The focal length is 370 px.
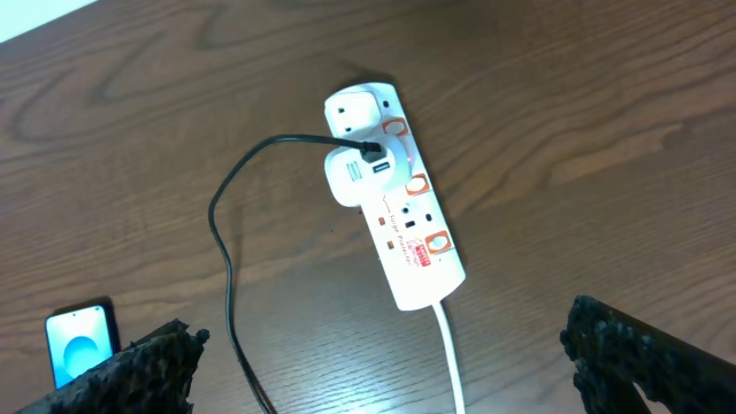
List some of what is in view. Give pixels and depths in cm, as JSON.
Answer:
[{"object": "small elongated white power strip", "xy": [397, 224], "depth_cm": 32.7}, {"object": "white adapter", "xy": [347, 177], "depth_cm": 30.1}]

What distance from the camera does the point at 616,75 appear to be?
335mm

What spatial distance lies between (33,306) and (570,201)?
0.56 metres

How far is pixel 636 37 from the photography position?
0.33 meters

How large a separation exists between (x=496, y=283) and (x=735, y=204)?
21.1 centimetres

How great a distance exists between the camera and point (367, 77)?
1.197 ft

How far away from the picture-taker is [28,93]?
416 mm

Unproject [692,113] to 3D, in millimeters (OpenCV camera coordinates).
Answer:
(288, -81, 324)

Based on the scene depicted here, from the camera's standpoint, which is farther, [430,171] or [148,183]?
[148,183]

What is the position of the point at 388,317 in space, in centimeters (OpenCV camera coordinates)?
(2.2, 10.6, 34.9)

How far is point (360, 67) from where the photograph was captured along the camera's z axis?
0.37 meters

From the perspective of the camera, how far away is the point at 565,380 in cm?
32.6

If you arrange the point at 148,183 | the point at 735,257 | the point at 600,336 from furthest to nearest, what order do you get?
the point at 148,183, the point at 735,257, the point at 600,336

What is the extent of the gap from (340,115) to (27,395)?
17.56 inches

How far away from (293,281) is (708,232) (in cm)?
37.1

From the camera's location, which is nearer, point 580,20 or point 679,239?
point 679,239

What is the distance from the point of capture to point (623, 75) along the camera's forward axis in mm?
334

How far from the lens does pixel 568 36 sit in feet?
1.12
